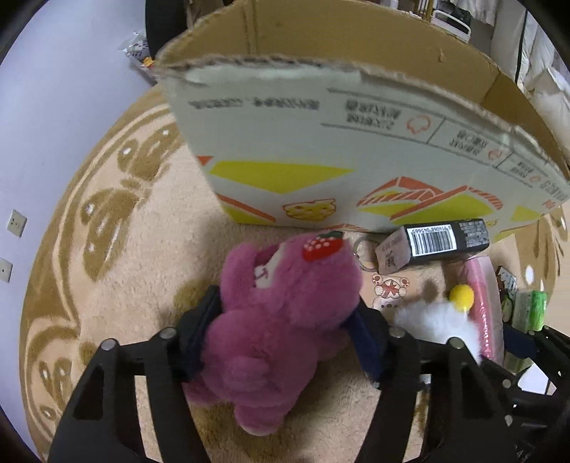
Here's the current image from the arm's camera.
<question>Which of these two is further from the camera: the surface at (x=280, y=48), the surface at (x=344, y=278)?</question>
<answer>The surface at (x=280, y=48).</answer>
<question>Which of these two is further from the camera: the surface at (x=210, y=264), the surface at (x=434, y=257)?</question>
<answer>The surface at (x=210, y=264).</answer>
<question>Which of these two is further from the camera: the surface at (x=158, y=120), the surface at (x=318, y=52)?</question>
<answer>The surface at (x=158, y=120).</answer>
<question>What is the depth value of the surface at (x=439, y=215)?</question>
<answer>4.0 inches.</answer>
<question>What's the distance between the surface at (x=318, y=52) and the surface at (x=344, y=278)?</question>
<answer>7.0 inches.</answer>
